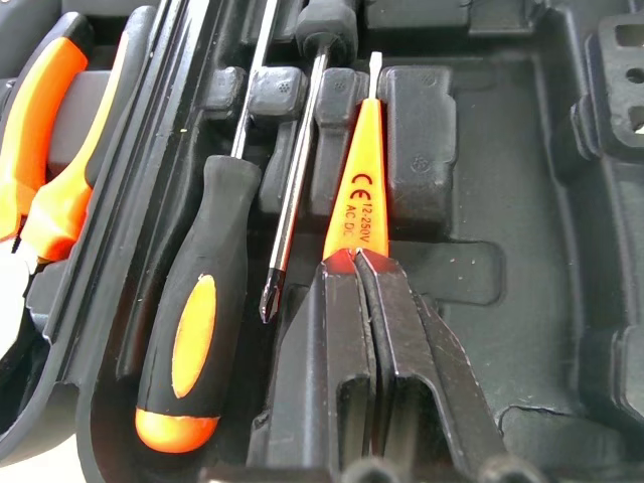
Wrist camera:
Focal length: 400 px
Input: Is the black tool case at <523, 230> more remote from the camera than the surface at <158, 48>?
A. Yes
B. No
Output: B.
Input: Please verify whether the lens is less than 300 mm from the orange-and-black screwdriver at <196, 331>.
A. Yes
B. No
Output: A.
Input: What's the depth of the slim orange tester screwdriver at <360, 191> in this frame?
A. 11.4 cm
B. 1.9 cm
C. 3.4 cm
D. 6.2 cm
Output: A.
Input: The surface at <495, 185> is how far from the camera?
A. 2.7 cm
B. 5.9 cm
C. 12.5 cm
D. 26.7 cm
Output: C.
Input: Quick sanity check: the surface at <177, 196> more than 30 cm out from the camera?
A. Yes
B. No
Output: B.
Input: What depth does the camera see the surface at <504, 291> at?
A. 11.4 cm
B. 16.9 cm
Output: A.
